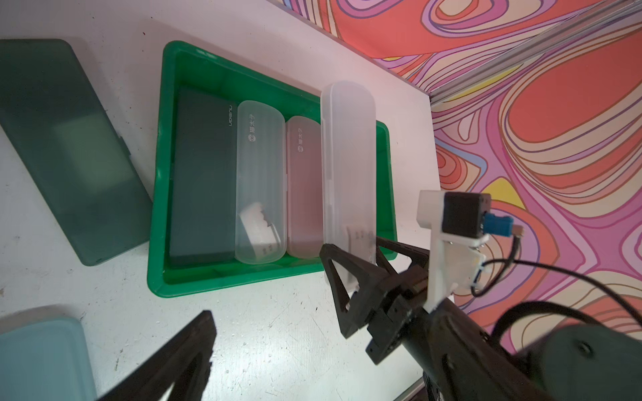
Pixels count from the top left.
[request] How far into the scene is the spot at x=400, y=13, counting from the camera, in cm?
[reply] 47.7 cm or so.
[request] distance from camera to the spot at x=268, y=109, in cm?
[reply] It's roughly 33.8 cm from the lens.
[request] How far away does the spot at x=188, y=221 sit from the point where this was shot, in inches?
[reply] Its depth is about 9.8 in.
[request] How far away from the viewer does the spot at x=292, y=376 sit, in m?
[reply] I'd say 0.329 m.
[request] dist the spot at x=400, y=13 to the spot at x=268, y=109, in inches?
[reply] About 14.7 in.
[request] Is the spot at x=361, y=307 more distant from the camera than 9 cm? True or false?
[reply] true
